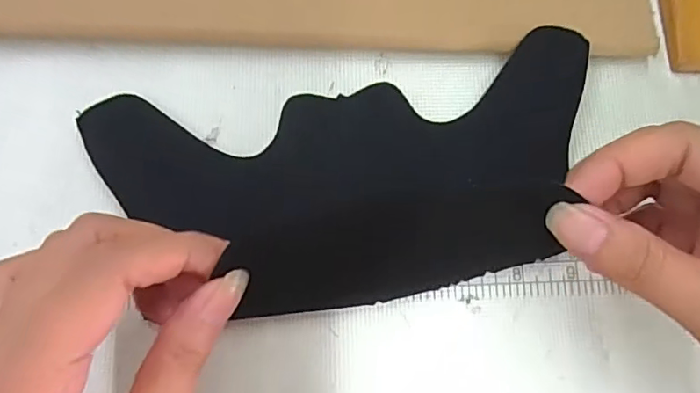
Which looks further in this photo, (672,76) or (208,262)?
(672,76)

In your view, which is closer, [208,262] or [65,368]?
[65,368]

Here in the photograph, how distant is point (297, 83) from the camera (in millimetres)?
249

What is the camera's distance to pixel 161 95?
0.25 metres

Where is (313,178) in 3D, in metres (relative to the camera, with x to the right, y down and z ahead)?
(-0.016, -0.008, 0.234)

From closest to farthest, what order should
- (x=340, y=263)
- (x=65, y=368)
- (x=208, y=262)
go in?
1. (x=65, y=368)
2. (x=208, y=262)
3. (x=340, y=263)

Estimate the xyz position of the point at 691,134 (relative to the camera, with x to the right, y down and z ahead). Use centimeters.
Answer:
(10.7, -1.9, 16.2)

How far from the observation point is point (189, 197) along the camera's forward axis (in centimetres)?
23.3

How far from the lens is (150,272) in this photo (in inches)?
6.20

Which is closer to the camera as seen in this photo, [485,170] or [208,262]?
[208,262]

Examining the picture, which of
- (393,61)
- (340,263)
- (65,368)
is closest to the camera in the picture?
(65,368)

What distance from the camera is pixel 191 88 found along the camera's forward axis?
25.0 cm

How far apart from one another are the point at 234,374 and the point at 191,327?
0.203 feet

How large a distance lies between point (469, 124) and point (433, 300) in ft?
0.27

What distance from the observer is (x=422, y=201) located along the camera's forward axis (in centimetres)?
23.3

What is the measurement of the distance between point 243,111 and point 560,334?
6.94 inches

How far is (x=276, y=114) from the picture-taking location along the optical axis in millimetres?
243

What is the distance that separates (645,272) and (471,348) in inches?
3.67

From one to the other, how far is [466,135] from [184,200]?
0.13 metres

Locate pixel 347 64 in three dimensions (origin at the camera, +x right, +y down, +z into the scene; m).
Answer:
(-0.001, -0.064, 0.254)

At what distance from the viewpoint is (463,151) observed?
0.24m

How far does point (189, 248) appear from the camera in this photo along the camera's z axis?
0.17 metres

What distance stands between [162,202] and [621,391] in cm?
21.7
